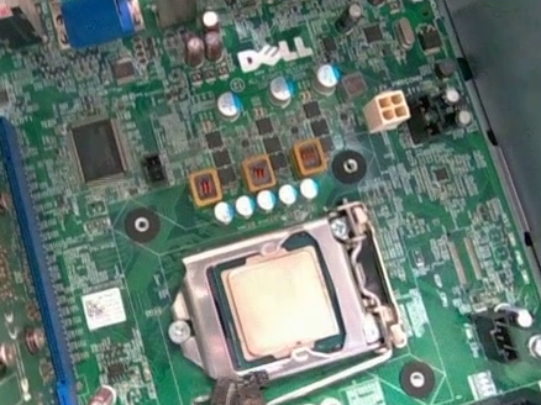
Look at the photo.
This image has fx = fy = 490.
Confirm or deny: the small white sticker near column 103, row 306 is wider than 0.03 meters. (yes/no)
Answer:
No.
